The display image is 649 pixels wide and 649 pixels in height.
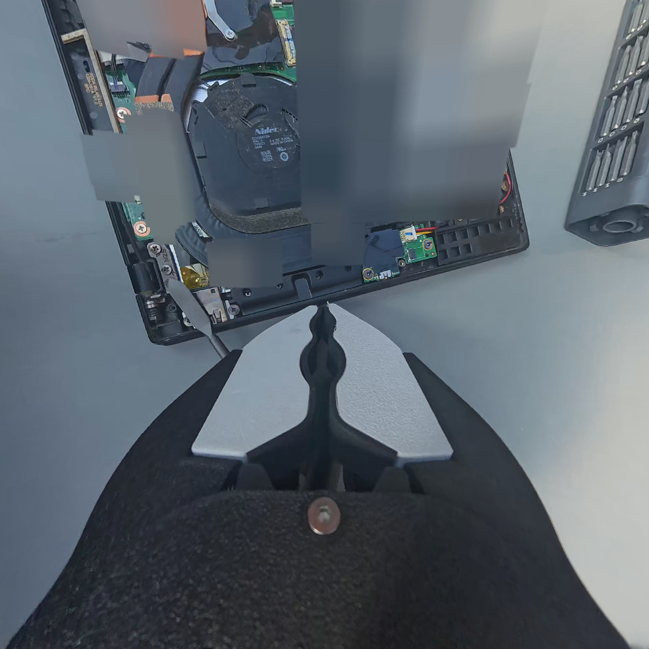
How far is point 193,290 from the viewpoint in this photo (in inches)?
4.73

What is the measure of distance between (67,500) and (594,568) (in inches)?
12.47

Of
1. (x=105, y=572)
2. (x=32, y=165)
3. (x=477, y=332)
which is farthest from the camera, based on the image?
(x=477, y=332)

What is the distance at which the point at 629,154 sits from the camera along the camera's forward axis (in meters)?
0.15

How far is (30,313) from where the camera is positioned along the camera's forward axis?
118 millimetres

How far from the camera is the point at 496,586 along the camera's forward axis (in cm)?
4.2

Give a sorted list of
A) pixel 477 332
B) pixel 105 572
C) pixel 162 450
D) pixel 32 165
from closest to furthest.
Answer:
pixel 105 572 → pixel 162 450 → pixel 32 165 → pixel 477 332

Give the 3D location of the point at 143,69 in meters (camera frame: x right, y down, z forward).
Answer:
(-0.076, -0.106, 0.115)

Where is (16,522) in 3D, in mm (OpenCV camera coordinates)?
(-132, 85, 117)

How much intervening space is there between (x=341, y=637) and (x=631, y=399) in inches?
10.38

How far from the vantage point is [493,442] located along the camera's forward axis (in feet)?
0.22

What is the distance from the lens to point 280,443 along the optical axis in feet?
0.22

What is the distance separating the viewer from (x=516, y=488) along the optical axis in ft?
0.19

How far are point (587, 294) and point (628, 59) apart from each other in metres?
0.15

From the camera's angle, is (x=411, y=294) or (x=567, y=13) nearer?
(x=411, y=294)

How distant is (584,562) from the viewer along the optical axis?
185mm

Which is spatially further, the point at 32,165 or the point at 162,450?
the point at 32,165

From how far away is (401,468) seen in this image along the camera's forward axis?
61mm

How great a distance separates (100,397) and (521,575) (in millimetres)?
155

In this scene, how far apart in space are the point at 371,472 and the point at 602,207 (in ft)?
0.66

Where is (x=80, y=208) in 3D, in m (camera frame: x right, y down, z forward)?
(-0.108, -0.051, 0.122)

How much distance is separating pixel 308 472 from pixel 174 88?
186mm

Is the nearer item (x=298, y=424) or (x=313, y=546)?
(x=313, y=546)
